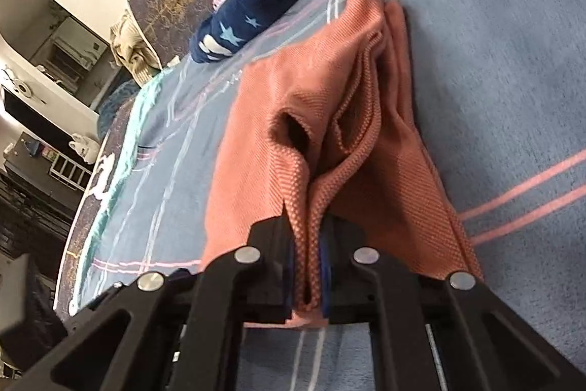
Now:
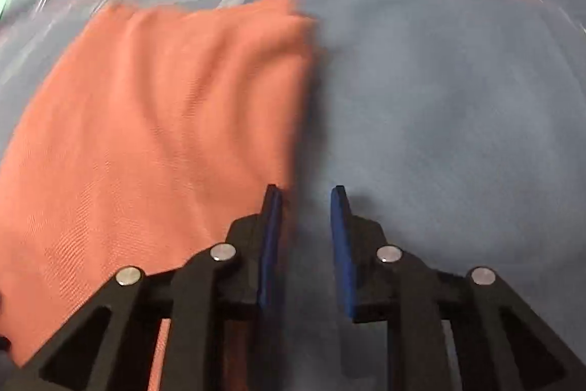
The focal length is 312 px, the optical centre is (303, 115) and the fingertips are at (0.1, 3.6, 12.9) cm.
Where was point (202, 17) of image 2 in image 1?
[319, 35]
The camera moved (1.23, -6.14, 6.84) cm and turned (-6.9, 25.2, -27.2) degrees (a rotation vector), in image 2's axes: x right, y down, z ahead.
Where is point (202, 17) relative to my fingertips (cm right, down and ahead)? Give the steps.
Match in image 1: (319, 35)
Lens distortion: too large to triangulate
Estimated depth ≈ 21.0 cm
Right of the camera ≈ -7.3 cm
Down from the camera ≈ -7.1 cm
From the fingertips = (right, down, depth) - fingertips = (-7.3, -7.1, 21.0) - (0.1, 3.6, 12.9) = (-7.4, -10.7, 8.1) cm
Between the fingers? no
